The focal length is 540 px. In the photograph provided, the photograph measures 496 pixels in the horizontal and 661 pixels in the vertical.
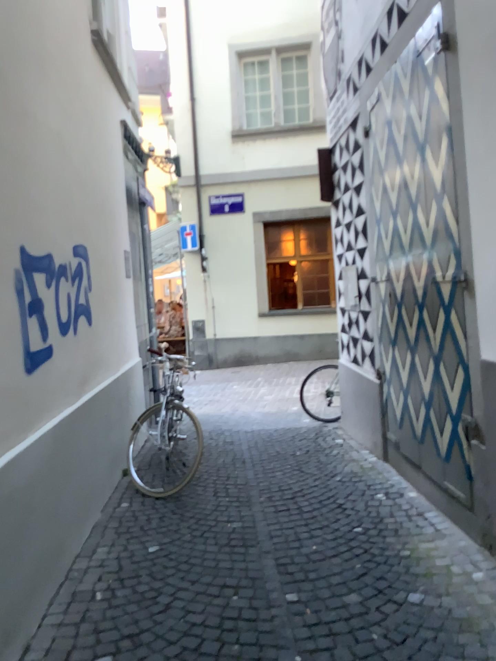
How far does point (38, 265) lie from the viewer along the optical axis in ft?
8.95

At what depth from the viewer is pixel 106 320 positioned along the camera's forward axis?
427 centimetres

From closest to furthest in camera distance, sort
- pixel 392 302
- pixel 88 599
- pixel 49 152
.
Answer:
pixel 88 599, pixel 49 152, pixel 392 302

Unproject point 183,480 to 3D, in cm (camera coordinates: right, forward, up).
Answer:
(-48, 408, -118)

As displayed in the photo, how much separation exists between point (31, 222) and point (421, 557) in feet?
8.44

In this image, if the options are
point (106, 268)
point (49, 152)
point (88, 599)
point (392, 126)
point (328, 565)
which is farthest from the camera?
point (106, 268)

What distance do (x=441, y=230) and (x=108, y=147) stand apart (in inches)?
128

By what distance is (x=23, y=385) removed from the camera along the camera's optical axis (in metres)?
2.40

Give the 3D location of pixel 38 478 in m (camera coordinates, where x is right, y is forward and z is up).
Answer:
(-0.93, 2.43, -0.69)

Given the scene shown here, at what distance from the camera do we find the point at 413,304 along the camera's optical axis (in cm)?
339

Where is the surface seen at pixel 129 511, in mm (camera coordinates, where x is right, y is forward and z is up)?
(-778, 3582, -1243)

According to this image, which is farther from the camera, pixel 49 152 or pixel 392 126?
pixel 392 126

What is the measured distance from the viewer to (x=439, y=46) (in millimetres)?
2650

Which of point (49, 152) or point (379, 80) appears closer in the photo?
point (49, 152)

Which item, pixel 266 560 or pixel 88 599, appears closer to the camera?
pixel 88 599

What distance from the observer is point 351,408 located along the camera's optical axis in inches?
188

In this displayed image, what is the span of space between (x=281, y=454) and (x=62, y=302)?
253cm

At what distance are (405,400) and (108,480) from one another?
7.13 ft

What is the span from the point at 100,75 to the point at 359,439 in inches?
154

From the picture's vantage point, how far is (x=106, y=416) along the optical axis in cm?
399

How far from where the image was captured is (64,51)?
3.42 m

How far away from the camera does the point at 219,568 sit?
278 centimetres

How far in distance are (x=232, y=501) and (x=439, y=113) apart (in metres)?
2.73
